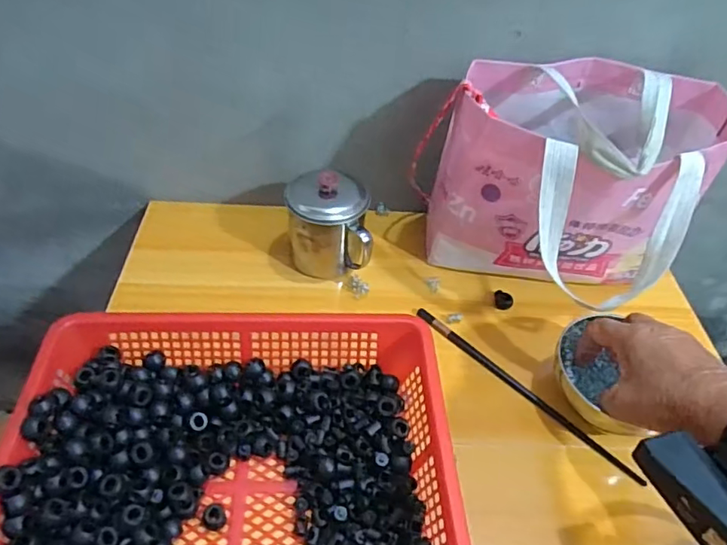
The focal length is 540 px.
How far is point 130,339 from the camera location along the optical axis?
1.428 ft

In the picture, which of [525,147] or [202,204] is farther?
[202,204]

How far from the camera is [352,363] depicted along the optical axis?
45.7 centimetres

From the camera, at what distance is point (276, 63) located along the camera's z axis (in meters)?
0.532

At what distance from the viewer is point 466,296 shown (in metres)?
0.567

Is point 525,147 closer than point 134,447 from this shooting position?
No

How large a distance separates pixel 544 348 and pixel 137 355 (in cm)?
37.1

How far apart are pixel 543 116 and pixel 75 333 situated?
1.571 feet

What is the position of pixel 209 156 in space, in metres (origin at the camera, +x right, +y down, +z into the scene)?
(-0.175, -0.132, 0.605)

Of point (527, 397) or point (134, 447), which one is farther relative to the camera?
point (527, 397)

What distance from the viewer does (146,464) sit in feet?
1.265

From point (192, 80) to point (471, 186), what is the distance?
304mm

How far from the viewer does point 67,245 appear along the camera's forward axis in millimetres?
690

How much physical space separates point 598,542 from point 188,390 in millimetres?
332

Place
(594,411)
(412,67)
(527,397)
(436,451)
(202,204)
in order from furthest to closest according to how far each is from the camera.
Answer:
(202,204) → (412,67) → (527,397) → (594,411) → (436,451)

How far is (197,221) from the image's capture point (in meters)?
0.621

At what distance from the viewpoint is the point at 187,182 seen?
0.635 m

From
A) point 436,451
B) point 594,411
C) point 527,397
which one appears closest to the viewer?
point 436,451

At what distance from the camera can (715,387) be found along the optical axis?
1.144 ft

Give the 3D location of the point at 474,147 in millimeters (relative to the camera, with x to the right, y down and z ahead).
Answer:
(98, -110, 478)

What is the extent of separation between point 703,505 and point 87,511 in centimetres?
37.1

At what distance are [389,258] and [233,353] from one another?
217 mm

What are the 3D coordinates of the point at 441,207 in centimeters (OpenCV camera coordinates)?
(7.9, -6.6, 55.1)
